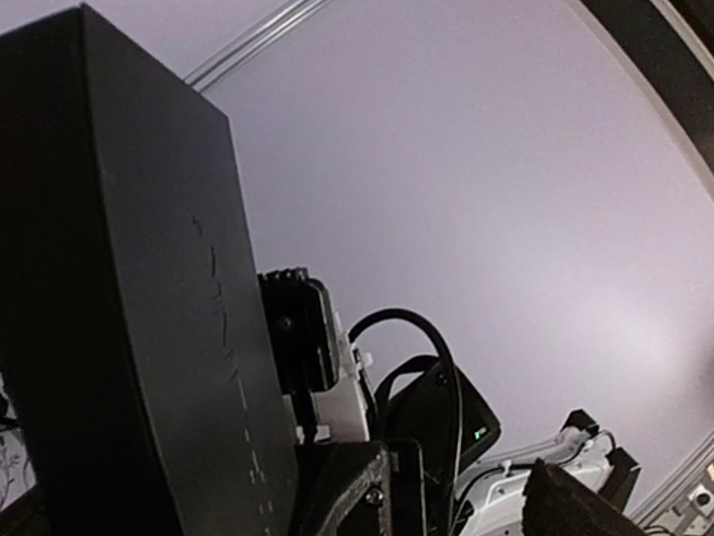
Checking: how far is pixel (54, 33) from pixel (5, 453), in centimeters? Reply in plain English.
Pixel (5, 453) lies at a distance from pixel (54, 33) of about 41.9cm.

What's the z-distance of pixel (451, 107) from the camera, in centimeters? Reply in plain English.
In this image, the depth of pixel (451, 107) is roughly 77.7cm.

Which is further off, pixel (253, 188) or pixel (76, 167)? Reply in plain English.
Depth comparison of pixel (253, 188) and pixel (76, 167): the farther is pixel (253, 188).

